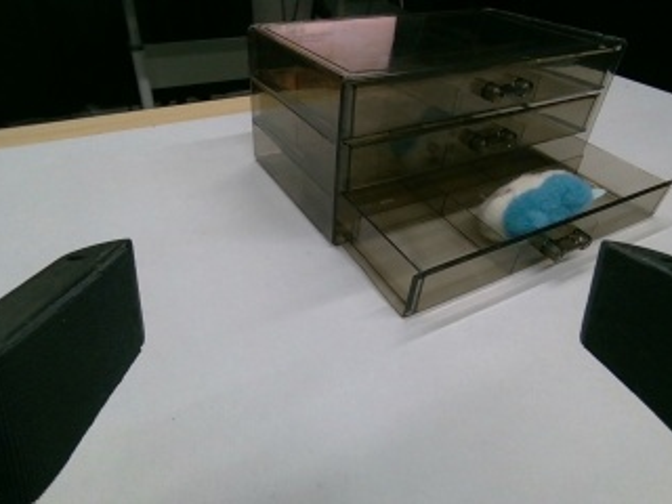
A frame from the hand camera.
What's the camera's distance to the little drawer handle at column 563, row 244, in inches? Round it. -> 11in
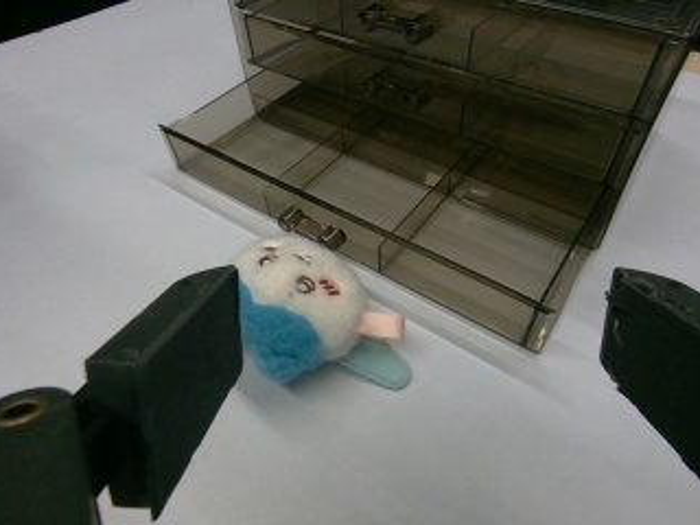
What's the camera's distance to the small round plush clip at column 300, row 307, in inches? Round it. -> 7in
